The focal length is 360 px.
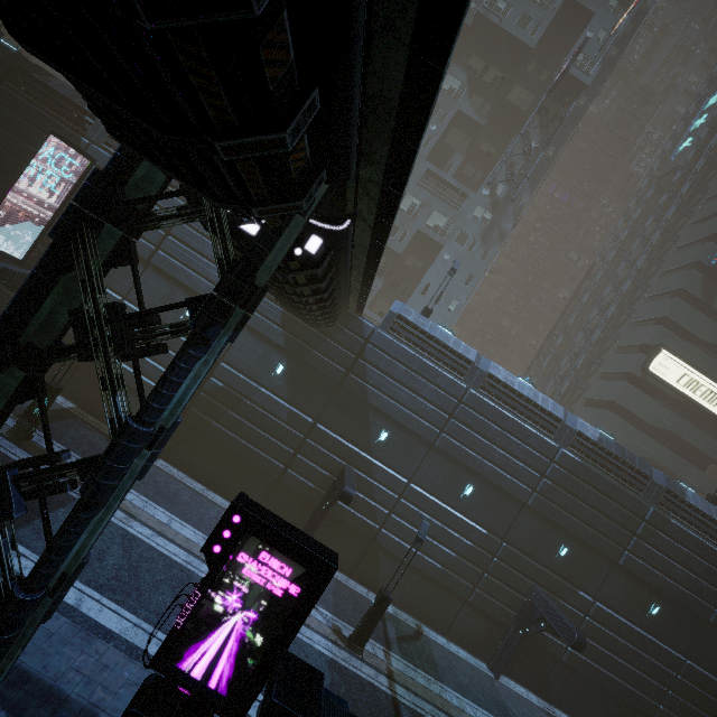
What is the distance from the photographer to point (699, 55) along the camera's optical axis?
204 feet

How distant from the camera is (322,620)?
14.8 metres

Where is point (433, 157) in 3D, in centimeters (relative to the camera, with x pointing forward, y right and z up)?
(3578, 744, 2007)

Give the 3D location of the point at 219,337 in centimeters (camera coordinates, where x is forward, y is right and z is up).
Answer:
(644, -251, 37)

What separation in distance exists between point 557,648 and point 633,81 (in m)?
84.5

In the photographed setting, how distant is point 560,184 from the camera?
2382 inches

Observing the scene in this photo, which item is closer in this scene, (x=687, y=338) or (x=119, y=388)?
(x=119, y=388)

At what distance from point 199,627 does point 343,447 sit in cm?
1272

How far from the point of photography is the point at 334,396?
19.3 m

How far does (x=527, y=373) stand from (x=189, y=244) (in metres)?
39.8

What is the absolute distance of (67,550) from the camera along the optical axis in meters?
5.61

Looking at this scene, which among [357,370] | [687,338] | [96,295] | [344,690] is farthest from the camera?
[687,338]

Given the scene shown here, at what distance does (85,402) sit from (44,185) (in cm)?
1157

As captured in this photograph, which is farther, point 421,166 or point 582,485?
point 421,166

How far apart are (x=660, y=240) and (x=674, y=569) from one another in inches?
1389

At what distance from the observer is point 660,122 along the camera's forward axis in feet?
202

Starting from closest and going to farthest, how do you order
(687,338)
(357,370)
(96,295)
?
1. (96,295)
2. (357,370)
3. (687,338)

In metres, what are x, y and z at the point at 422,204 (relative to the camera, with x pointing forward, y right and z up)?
(34.25, 6.15, 14.72)

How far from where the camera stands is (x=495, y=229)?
3431 cm

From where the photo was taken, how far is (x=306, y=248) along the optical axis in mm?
7156

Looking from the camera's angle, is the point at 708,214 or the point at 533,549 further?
the point at 708,214

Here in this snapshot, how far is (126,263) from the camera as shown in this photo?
22.0 feet

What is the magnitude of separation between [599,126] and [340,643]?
8086 centimetres
